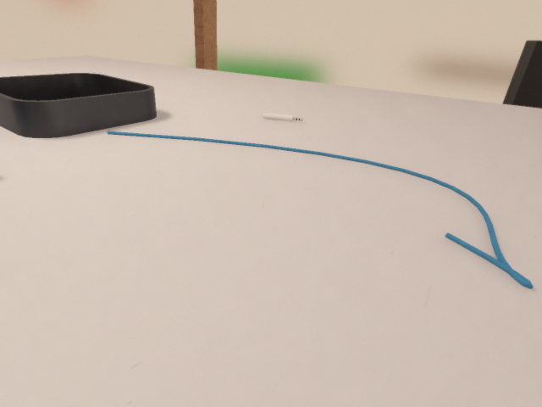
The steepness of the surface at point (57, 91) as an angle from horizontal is 90°.
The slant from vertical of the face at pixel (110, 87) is 0°.
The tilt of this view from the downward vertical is 62°.
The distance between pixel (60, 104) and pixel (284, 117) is 25.4 cm.
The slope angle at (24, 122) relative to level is 90°.
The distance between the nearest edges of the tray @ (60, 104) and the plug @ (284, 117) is 13.8 cm.
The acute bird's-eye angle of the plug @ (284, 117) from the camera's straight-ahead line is 85°.
